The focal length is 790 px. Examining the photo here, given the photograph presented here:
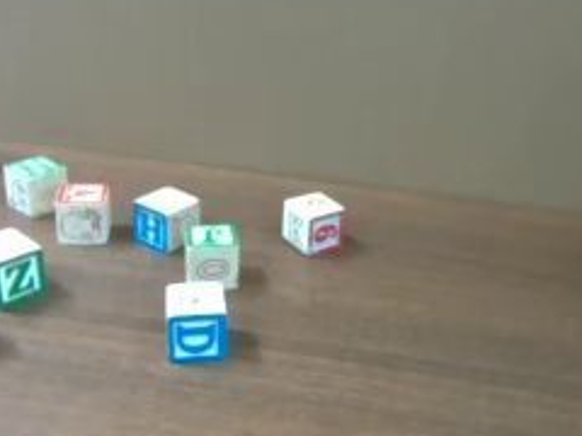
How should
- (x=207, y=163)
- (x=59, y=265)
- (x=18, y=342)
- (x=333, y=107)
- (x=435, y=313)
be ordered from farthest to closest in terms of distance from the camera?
(x=207, y=163)
(x=333, y=107)
(x=59, y=265)
(x=435, y=313)
(x=18, y=342)

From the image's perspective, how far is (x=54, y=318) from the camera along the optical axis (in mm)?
451

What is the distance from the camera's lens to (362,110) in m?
0.605

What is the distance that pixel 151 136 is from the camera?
0.651 m

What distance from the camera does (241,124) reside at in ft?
2.070

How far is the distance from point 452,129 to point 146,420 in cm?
33.1

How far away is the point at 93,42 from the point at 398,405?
0.386 meters

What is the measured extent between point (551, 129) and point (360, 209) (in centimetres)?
15.9

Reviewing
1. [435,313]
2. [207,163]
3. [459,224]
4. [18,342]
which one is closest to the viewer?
[18,342]

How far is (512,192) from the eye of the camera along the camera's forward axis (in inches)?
23.97

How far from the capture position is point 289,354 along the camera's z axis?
423 millimetres

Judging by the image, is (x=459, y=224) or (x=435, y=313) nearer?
(x=435, y=313)

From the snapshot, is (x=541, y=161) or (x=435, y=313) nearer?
(x=435, y=313)

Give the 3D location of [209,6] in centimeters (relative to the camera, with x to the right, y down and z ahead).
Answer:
(-5.7, -15.7, 59.3)

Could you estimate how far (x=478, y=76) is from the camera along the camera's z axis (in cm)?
57.4

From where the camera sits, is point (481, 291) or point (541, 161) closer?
point (481, 291)

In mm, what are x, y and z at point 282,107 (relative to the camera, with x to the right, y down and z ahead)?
(-4, -86, 617)

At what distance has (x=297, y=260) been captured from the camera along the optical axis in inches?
20.28

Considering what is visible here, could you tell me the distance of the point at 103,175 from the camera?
62.4 centimetres

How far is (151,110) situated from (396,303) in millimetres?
278

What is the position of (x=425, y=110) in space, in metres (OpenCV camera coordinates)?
(0.104, -0.083, 0.594)

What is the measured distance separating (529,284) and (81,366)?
0.270 m

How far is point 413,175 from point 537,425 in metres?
0.283
